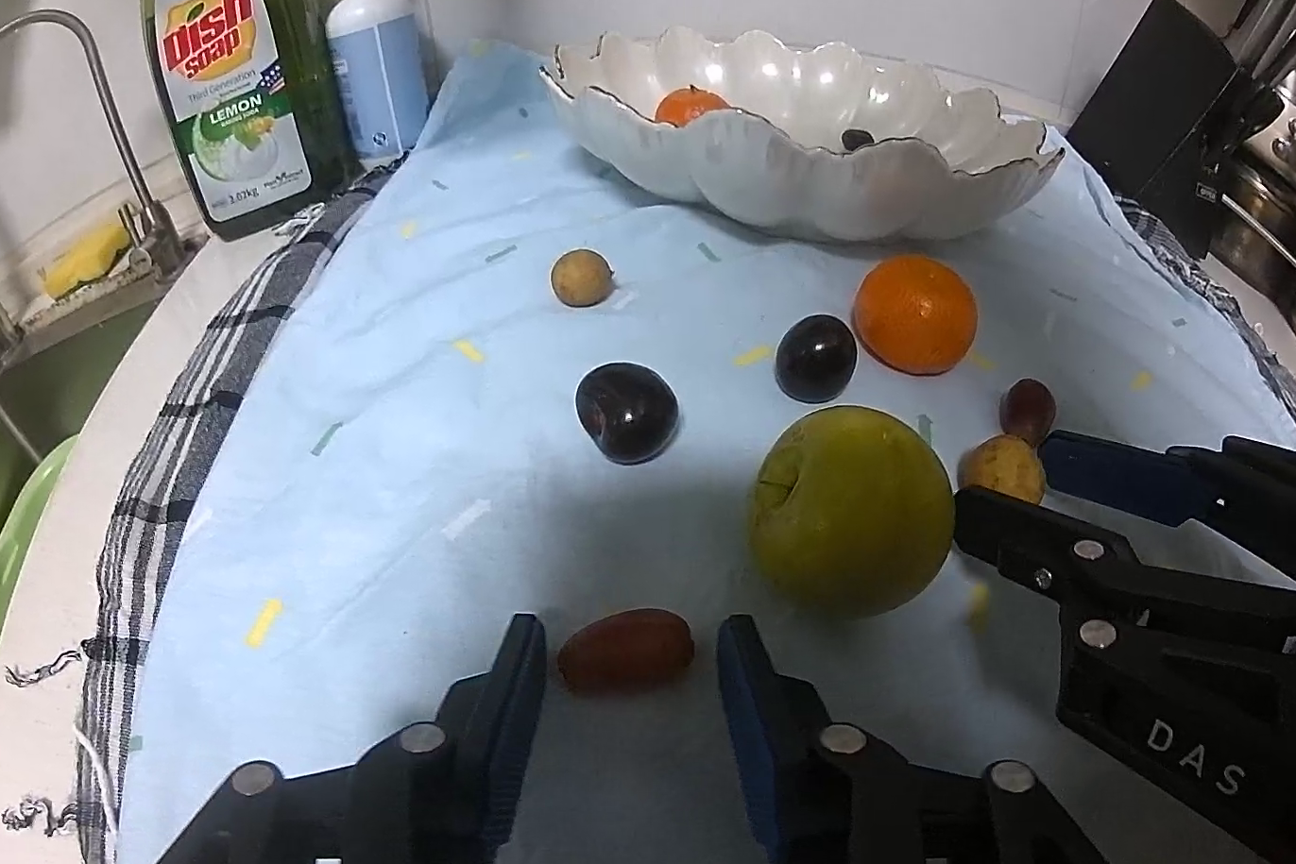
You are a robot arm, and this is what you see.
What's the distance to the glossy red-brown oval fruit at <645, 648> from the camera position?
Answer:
117 millimetres
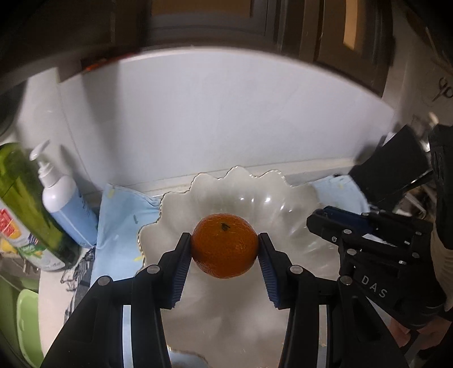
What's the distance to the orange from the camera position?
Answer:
98 millimetres
